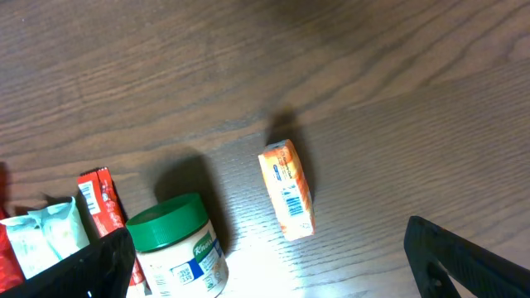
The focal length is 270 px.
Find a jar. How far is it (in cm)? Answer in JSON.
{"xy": [178, 249], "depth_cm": 20.9}
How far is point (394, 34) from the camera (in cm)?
24.0
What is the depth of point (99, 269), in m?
0.077
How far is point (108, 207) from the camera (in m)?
0.266
